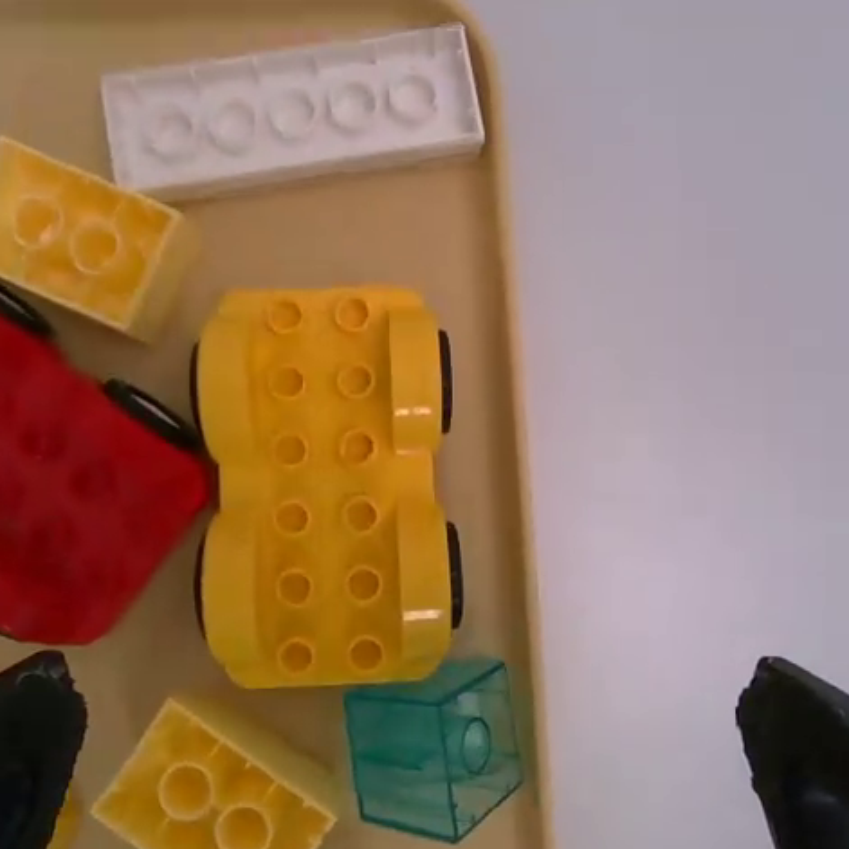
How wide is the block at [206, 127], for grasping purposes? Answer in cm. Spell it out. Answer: Three centimetres
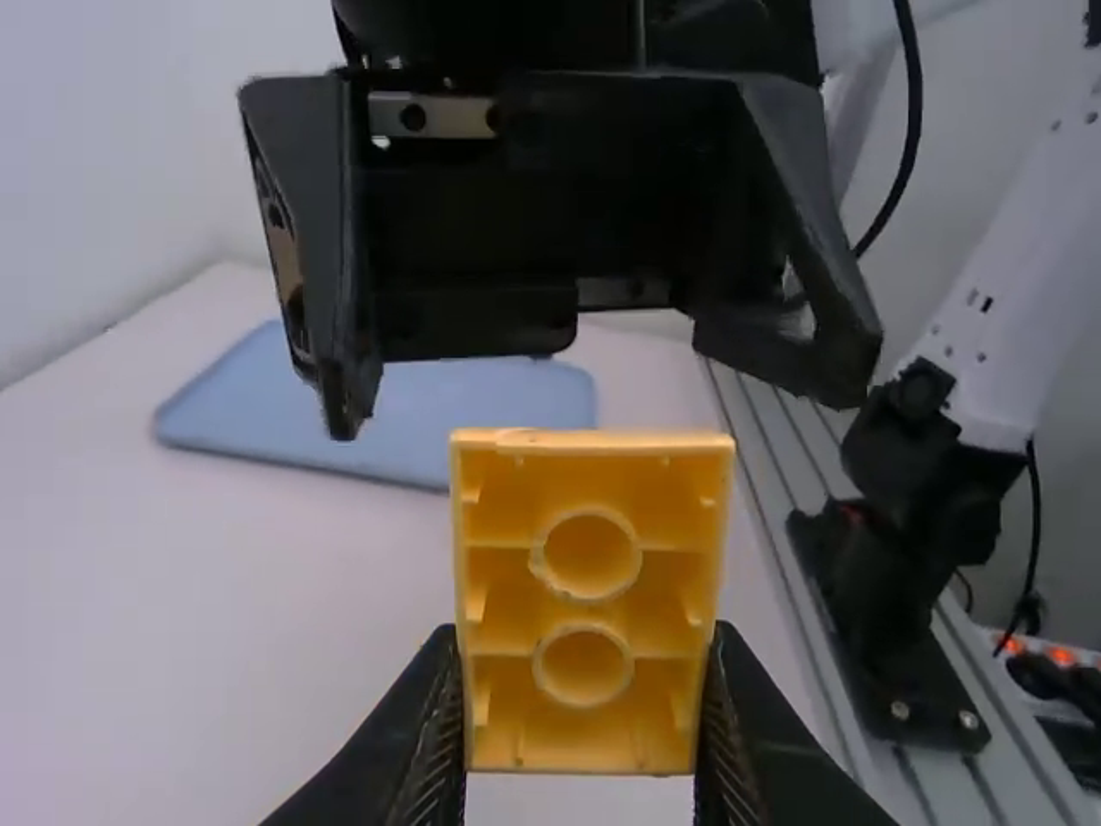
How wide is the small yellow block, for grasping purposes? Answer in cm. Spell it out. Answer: Three centimetres
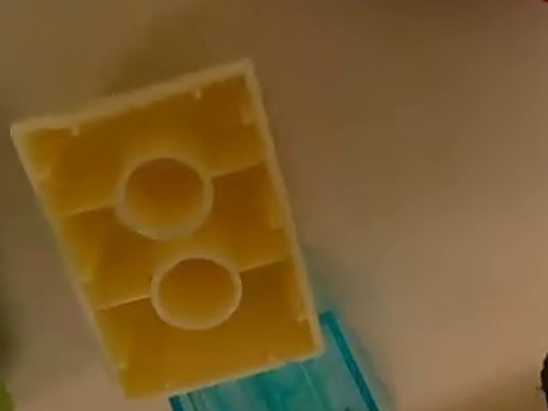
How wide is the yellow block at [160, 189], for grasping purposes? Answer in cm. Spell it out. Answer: Three centimetres
